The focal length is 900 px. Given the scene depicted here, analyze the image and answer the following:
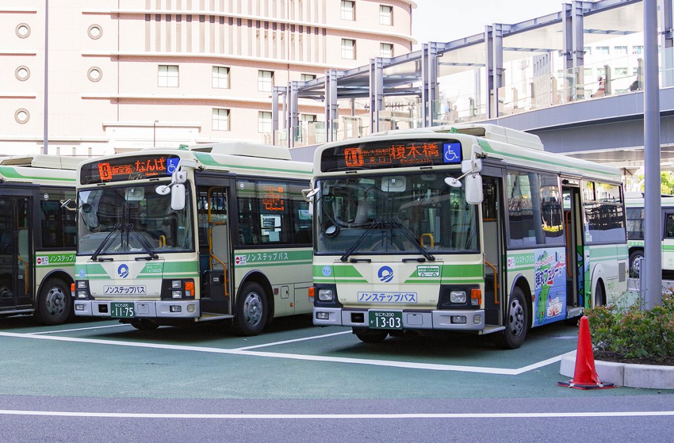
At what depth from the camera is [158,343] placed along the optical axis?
14.2 m

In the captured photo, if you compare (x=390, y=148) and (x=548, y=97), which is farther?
(x=548, y=97)

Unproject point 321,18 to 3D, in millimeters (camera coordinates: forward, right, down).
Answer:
(78938, -1350, -17693)

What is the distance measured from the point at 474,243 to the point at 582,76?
53.5ft

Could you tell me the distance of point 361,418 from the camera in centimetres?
812

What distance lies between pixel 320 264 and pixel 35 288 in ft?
22.6

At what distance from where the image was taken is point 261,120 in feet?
254

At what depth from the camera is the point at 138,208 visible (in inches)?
559

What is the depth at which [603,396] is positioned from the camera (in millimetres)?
9156

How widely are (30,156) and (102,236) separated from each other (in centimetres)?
407

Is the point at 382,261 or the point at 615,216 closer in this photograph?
the point at 382,261

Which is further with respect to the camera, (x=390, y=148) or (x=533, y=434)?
(x=390, y=148)

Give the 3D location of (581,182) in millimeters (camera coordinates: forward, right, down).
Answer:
(15734, 4254, -687)

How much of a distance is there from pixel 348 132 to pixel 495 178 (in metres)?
27.6

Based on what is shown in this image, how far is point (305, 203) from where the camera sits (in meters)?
16.6

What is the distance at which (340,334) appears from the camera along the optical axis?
15.3 meters

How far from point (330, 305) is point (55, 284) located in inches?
284

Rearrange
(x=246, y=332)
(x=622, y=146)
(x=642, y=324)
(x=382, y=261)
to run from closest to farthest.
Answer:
(x=642, y=324) < (x=382, y=261) < (x=246, y=332) < (x=622, y=146)

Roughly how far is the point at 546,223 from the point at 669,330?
170 inches

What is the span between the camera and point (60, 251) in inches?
680

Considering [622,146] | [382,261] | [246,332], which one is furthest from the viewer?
[622,146]

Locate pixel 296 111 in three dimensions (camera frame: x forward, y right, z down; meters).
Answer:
(51.97, -2.33, -6.32)

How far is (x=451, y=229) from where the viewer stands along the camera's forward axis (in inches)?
460
